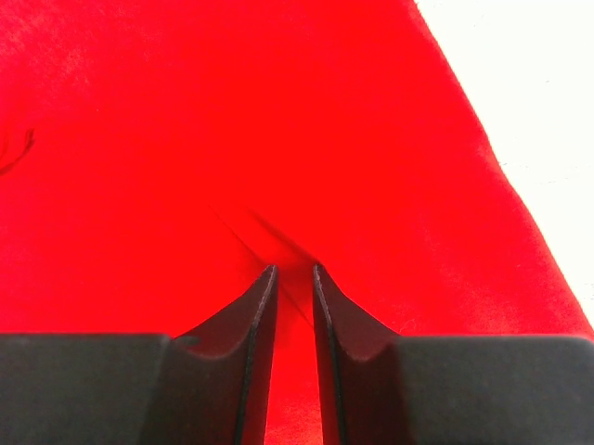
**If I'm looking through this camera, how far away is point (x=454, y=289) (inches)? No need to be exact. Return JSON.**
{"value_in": 6}

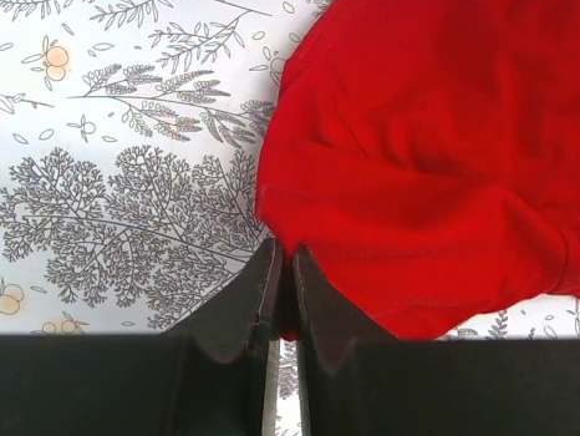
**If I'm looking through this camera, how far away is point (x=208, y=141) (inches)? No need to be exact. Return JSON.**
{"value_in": 9}

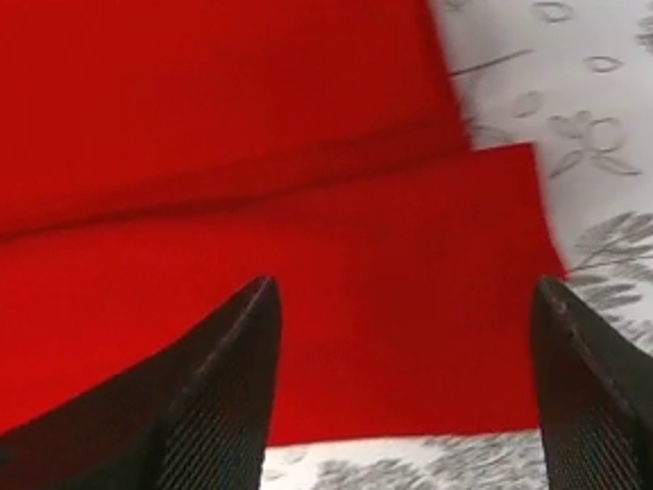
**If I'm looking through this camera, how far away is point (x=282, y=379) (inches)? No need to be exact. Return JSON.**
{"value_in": 9}

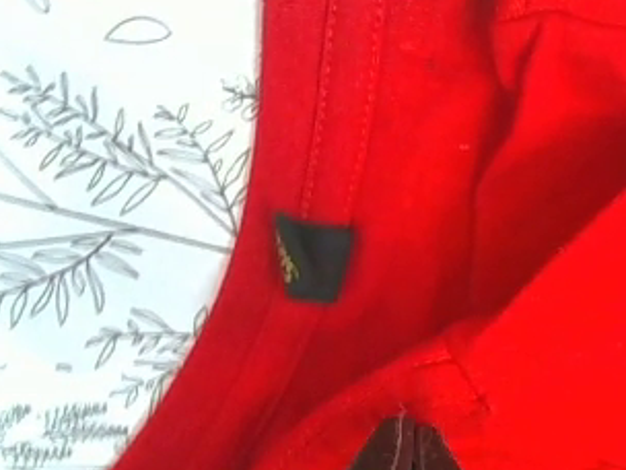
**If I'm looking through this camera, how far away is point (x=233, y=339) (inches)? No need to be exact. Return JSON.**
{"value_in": 7}

